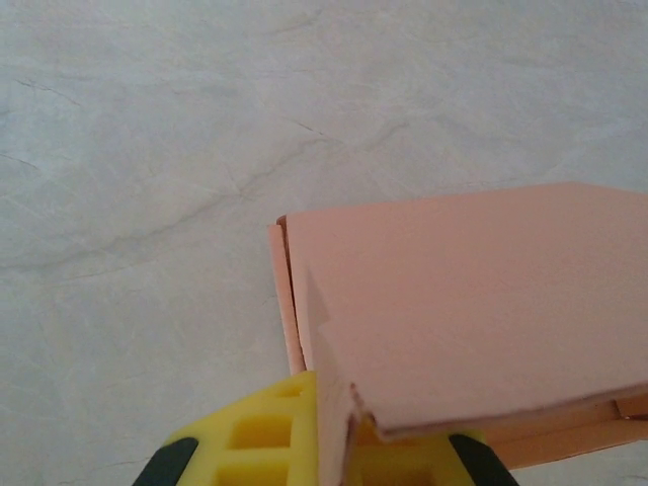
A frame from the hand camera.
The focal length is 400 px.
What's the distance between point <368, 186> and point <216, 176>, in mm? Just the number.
91
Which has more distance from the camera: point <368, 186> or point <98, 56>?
point <98, 56>
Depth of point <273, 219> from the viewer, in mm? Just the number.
223
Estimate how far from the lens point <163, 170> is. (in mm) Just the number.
235
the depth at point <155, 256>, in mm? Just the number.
206
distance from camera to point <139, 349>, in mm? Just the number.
181
